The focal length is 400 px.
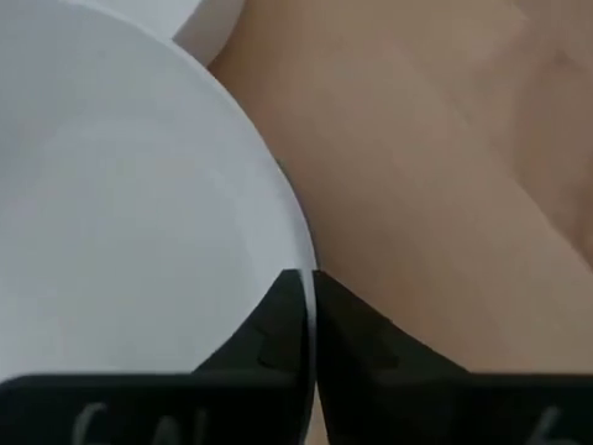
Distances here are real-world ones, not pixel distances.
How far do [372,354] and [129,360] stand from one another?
0.348 ft

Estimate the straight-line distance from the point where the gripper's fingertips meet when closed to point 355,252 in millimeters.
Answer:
89

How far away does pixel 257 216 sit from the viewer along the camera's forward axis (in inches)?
4.87

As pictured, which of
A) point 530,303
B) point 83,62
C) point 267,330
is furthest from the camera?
point 530,303

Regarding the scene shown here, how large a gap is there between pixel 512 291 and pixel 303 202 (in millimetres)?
103

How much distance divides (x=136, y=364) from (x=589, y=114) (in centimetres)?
21.0

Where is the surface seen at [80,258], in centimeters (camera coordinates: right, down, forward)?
(-7.6, 1.3, 13.8)

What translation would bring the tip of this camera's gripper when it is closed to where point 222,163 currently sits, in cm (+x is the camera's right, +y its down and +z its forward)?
(-2.9, -3.7, 1.5)

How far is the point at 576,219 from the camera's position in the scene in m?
0.177

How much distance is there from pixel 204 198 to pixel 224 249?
0.018 meters

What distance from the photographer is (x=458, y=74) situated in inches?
7.39

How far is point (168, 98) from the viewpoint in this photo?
0.391ft

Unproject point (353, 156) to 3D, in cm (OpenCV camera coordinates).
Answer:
(2.8, -3.2, 19.7)

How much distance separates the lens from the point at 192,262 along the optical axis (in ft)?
0.437

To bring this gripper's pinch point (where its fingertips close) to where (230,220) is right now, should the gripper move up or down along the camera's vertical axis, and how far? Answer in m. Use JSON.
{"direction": "up", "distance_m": 0.019}

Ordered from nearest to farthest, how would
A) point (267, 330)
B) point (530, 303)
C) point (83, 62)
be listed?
1. point (267, 330)
2. point (83, 62)
3. point (530, 303)

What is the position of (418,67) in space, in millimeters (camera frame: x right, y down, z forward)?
(57, -73, 191)

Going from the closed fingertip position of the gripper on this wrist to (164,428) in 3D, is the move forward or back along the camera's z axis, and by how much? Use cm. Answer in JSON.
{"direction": "back", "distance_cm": 7.4}

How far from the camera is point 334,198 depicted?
19.8 centimetres

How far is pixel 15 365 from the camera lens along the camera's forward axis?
0.445 ft

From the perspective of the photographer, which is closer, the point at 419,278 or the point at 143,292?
the point at 143,292

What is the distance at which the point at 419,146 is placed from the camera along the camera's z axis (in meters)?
0.191

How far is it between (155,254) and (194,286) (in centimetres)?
1.8

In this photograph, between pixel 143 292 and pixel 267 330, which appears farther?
pixel 143 292

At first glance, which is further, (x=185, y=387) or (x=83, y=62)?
(x=83, y=62)

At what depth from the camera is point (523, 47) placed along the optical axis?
0.598 feet

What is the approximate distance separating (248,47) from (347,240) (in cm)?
11.2
